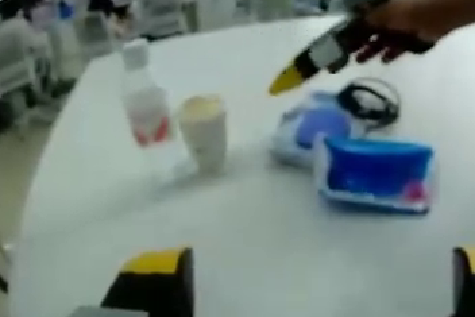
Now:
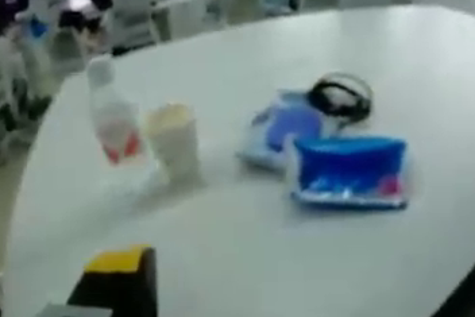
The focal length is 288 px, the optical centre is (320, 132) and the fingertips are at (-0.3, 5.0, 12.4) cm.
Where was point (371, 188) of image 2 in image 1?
[397, 191]
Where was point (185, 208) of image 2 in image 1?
[213, 197]
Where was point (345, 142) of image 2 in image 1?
[374, 144]
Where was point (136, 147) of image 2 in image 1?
[166, 133]
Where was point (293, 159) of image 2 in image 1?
[322, 157]
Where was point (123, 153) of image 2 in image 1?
[152, 137]
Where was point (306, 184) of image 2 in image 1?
[334, 183]
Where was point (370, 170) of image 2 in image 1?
[397, 174]
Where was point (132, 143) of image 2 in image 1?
[163, 129]
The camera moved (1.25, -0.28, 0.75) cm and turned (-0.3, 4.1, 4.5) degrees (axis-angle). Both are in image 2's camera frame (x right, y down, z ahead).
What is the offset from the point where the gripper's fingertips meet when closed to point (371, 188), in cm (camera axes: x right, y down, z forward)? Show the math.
Same point in image 1: (397, 191)
Lens distortion: small
Without the rotation = (397, 191) rotated by (0.3, -4.1, -4.5) degrees = (379, 183)
Disparity in x = 379 - 371 = 8 px, too small to triangulate
Depth by eye ≈ 30.6 cm
Right of the camera ≈ 5.6 cm
Down from the camera ≈ 6.0 cm
Offset = (right, down, depth) - fingertips = (5.6, 6.0, 30.6) - (-0.3, 5.0, 12.4) = (5.9, 1.0, 18.2) cm
Between the fingers? no
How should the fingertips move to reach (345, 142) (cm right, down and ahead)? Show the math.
Same point in image 1: (374, 144)
Lens distortion: small
Without the rotation = (374, 144) rotated by (0.3, -4.1, -4.5) degrees = (354, 139)
Disparity in x = 354 - 345 = 9 px, too small to triangulate
Depth by eye ≈ 32.9 cm
Right of the camera = (x - centre x) × depth / focal length = (345 - 320) × 32.9 / 288 = 2.9 cm
Down from the camera = (y - centre y) × depth / focal length = (142 - 132) × 32.9 / 288 = 1.1 cm
Offset = (right, down, depth) - fingertips = (2.9, 1.1, 32.9) - (-0.3, 5.0, 12.4) = (3.2, -3.9, 20.5) cm
Between the fingers? no
